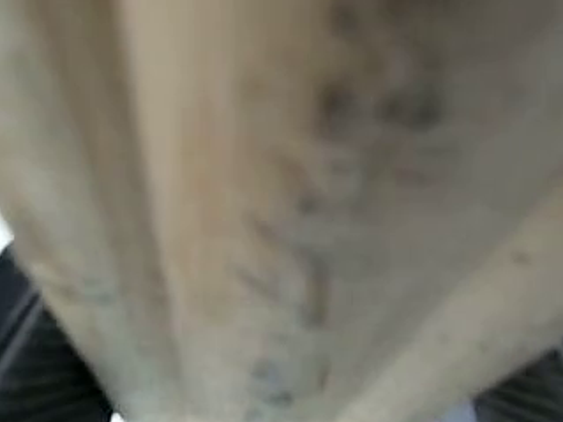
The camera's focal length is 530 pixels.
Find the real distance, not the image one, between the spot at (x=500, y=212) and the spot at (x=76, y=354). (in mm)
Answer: around 53 millimeters
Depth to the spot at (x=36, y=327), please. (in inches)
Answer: around 2.5 inches
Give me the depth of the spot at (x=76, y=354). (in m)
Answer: around 0.069 meters
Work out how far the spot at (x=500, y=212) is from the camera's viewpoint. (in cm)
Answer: around 4.6 centimeters
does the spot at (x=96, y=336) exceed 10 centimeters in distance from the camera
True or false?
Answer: false
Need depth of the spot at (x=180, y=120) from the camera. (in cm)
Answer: around 4.3 centimeters
